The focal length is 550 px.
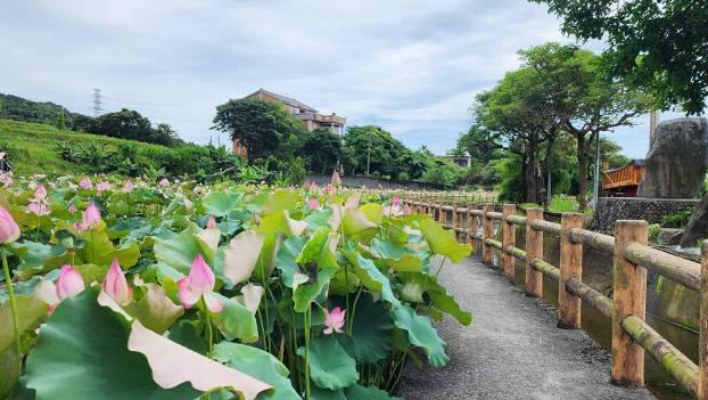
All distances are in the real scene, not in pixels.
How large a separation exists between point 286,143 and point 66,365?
45115 mm

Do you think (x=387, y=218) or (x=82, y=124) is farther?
(x=82, y=124)

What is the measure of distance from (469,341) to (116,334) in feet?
9.48

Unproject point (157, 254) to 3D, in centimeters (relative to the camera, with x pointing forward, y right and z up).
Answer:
(140, -51, -14)

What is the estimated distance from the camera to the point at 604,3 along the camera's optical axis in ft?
31.1

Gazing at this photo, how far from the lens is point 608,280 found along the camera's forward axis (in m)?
7.98

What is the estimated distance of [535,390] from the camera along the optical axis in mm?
2645

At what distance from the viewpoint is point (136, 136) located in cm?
5363

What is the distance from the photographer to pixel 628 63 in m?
9.58

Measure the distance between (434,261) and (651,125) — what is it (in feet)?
49.3

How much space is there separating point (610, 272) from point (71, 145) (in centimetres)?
3917

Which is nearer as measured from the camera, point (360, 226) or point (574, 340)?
point (360, 226)

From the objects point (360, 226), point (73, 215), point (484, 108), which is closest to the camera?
point (360, 226)

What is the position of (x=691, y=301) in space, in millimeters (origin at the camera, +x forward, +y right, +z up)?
(6165, 3643, -1096)

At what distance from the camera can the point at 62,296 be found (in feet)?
2.83

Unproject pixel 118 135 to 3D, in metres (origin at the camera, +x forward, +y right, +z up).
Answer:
(53.92, -23.90, 6.59)

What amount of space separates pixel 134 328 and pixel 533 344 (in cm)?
312

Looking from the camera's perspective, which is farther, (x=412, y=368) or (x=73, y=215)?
(x=412, y=368)

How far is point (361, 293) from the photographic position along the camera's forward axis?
223cm

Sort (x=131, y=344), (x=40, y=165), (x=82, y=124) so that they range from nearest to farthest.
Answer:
(x=131, y=344), (x=40, y=165), (x=82, y=124)

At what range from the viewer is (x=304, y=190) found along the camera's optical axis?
254 inches

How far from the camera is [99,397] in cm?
74

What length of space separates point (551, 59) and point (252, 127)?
2781 centimetres
